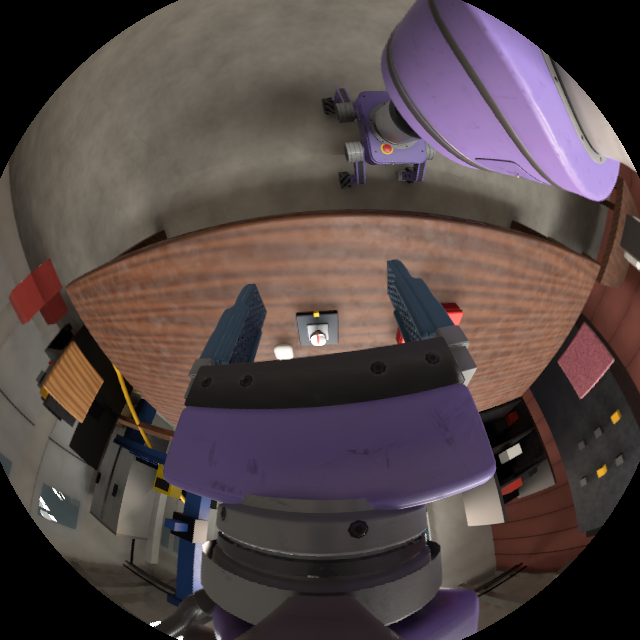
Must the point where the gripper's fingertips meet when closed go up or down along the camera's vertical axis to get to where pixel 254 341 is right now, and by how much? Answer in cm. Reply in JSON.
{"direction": "down", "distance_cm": 3.8}

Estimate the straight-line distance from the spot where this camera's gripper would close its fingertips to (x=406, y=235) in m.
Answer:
0.371

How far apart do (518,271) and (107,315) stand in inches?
59.58

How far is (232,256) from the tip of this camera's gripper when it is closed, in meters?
0.383

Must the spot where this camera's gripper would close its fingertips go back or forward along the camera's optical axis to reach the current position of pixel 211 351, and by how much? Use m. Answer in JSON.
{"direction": "back", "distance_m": 0.055}

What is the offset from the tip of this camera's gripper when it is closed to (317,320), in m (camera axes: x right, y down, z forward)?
(-0.008, 0.025, 0.396)

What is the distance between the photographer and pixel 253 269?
473 millimetres

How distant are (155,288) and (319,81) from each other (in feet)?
4.030

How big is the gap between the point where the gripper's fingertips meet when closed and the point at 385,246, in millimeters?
353

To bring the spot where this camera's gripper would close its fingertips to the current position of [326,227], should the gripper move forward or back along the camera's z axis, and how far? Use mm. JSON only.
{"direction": "forward", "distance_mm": 264}

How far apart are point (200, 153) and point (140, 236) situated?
752 mm

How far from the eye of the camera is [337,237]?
16.90 inches

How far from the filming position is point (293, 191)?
38.89 inches

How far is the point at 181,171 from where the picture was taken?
83.4 centimetres

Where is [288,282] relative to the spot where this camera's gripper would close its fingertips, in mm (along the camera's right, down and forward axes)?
(-77, -66, 346)

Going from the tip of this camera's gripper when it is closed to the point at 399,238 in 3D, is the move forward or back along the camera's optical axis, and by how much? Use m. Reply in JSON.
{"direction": "forward", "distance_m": 0.275}

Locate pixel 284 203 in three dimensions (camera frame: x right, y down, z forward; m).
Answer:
(-0.195, -0.641, 1.029)

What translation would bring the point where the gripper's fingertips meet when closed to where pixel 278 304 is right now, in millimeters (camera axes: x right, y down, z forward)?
(-109, -16, 385)

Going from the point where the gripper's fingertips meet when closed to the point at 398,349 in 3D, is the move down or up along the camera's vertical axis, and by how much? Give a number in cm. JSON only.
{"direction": "down", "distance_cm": 3.3}

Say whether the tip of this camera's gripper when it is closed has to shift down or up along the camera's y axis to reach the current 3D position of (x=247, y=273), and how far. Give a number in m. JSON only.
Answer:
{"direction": "up", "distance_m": 0.088}
